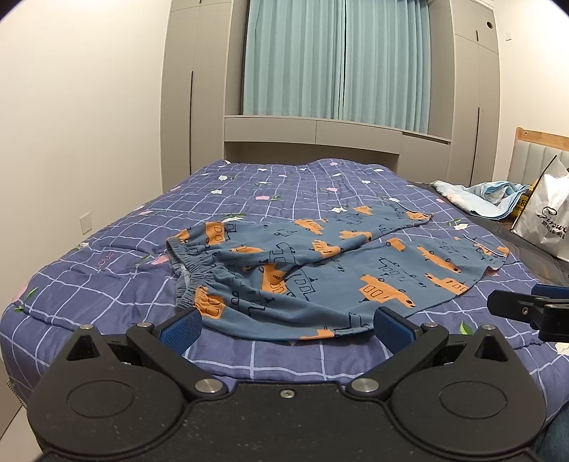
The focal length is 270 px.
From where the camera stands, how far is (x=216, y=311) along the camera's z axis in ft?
0.909

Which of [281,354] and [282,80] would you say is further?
[282,80]

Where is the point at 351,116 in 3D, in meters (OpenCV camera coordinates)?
(0.563, -1.155, 2.139)

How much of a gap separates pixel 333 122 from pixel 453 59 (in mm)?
1267

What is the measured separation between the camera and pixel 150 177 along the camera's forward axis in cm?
178.2

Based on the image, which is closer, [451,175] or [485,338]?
[485,338]

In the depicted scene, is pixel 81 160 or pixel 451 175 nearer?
pixel 81 160

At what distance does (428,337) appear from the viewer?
0.265ft

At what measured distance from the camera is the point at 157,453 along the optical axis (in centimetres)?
3.5

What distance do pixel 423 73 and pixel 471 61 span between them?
0.549 m

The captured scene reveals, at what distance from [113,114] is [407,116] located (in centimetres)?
237.9

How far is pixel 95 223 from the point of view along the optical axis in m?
1.212

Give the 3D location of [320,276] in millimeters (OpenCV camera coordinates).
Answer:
(47, 44, 381)

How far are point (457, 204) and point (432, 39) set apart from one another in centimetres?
203.7

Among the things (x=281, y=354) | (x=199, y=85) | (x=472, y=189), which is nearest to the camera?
(x=281, y=354)

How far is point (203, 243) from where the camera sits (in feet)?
1.441

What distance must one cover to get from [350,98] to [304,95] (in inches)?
16.05

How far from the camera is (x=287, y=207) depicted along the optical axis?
707 millimetres

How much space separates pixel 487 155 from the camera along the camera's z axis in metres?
1.759

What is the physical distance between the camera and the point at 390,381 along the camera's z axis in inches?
2.37

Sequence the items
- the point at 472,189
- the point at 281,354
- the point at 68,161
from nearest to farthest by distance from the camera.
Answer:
the point at 281,354
the point at 68,161
the point at 472,189

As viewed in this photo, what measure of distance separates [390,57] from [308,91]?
0.873 m

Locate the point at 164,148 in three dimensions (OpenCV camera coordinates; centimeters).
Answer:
(-99.2, -78.2, 187.2)
